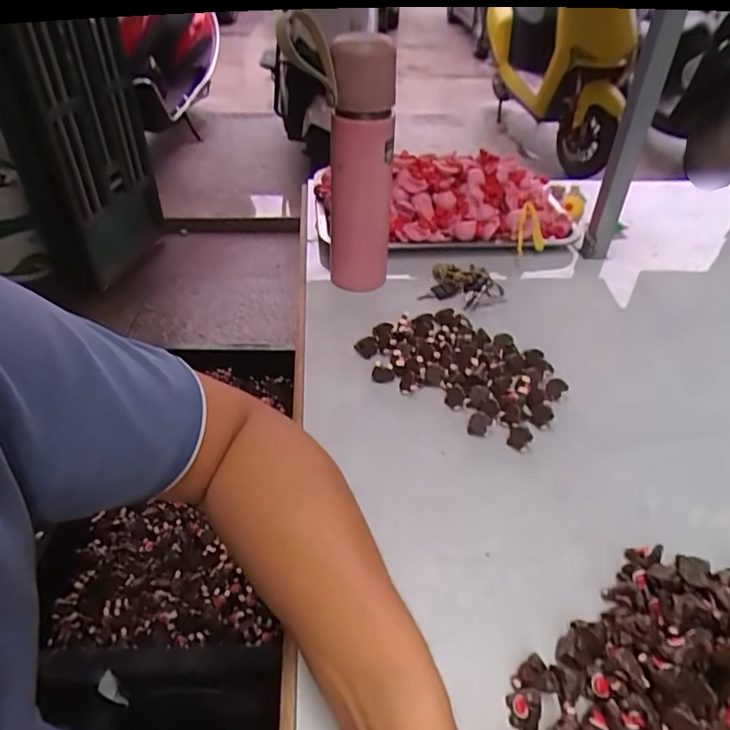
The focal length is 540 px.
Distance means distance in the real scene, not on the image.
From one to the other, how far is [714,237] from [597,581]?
60.0 cm

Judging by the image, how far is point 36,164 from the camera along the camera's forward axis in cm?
160.5

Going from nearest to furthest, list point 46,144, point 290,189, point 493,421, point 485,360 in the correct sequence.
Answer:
1. point 493,421
2. point 485,360
3. point 46,144
4. point 290,189

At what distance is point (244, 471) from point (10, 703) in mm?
172

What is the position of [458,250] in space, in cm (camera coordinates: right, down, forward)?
(12.2, -14.9, 70.3)

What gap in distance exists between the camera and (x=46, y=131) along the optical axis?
1.572 m

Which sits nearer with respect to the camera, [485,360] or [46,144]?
[485,360]

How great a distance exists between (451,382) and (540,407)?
0.270ft

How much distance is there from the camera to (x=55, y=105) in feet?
5.168

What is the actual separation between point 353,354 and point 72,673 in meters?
0.418

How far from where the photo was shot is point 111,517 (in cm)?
67.1

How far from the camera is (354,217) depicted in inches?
23.11

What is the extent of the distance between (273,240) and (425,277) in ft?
5.253

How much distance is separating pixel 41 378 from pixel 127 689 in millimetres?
364

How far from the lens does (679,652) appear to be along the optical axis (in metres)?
0.311

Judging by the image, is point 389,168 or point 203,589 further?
point 203,589

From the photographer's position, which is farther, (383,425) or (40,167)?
(40,167)

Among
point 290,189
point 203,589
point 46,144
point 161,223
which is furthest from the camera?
point 290,189

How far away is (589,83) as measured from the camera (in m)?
2.124

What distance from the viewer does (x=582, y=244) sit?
0.722 m

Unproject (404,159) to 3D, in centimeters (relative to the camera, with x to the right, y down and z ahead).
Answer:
(5.5, -28.6, 75.4)

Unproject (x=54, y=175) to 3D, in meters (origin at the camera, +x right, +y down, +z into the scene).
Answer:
(-0.931, -0.567, 1.626)

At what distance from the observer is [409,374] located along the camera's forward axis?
505mm
